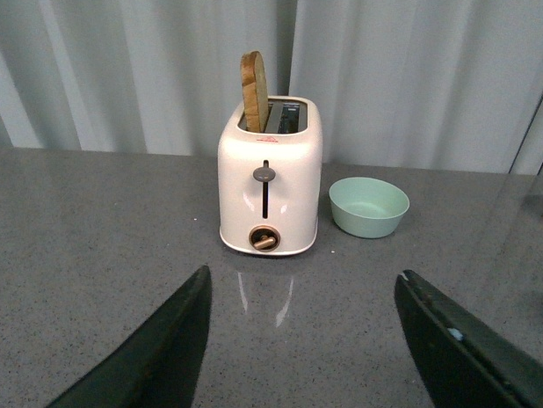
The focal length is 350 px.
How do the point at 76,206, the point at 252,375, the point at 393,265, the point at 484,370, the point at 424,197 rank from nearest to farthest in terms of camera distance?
the point at 484,370, the point at 252,375, the point at 393,265, the point at 76,206, the point at 424,197

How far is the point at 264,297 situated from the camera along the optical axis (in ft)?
1.346

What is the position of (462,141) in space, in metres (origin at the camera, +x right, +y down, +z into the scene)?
(0.375, -0.123, 0.685)

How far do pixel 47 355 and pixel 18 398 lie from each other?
4.2 centimetres

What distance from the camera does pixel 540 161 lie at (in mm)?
713

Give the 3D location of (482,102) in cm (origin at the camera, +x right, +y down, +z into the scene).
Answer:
(38.8, -18.6, 64.1)

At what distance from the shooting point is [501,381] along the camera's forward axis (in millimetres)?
62

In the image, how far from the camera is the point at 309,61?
612mm

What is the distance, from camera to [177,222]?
53.6 cm

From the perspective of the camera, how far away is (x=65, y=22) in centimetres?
60.0

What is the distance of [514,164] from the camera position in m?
0.726

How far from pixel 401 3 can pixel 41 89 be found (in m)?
0.689

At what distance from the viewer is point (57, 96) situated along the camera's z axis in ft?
2.290

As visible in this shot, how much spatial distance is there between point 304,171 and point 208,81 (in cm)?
37.3

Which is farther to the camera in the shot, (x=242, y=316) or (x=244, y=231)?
(x=244, y=231)

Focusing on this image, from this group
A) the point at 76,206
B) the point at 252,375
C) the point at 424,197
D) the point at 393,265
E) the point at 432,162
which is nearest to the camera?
the point at 252,375

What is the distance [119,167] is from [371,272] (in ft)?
1.723

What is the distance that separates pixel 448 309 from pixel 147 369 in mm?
65

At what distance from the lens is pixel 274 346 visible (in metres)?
0.354

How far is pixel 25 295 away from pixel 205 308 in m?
0.415

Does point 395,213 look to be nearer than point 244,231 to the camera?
No

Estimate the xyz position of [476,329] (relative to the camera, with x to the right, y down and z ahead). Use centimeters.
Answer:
(4.3, 2.6, 7.2)

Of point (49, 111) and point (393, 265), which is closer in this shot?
point (393, 265)
